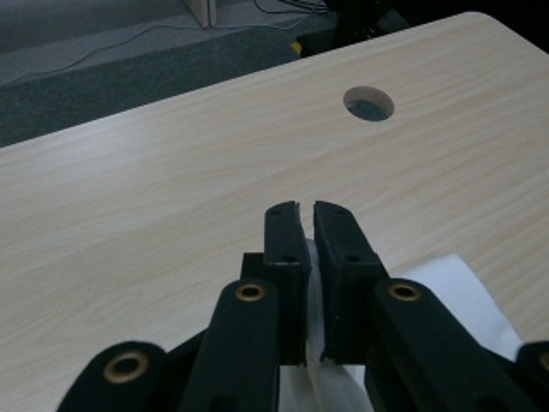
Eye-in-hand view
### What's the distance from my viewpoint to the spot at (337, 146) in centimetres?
About 32.1 centimeters

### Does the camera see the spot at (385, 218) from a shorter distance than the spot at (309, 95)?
Yes

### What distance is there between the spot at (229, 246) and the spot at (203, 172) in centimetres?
About 6.9 centimeters

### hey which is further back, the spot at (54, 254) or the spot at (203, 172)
The spot at (203, 172)

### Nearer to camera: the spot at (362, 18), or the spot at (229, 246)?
The spot at (229, 246)

